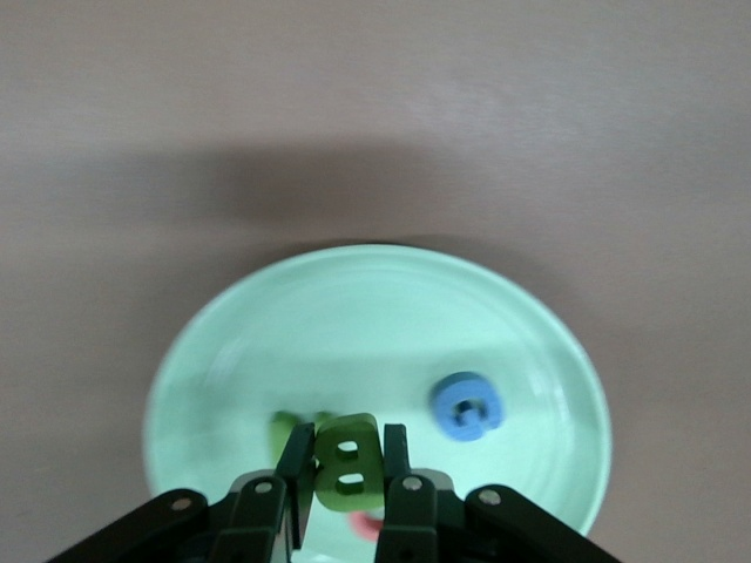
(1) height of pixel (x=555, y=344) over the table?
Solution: It's 1.9 cm up.
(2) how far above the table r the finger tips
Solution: The tips are 5.1 cm up.
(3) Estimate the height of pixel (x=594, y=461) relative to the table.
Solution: Its height is 2.3 cm.
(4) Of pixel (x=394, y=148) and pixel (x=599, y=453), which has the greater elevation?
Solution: Pixel (x=599, y=453) is higher.
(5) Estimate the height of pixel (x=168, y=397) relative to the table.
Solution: Its height is 2.2 cm.
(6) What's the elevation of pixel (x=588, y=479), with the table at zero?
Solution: Its height is 2.2 cm.
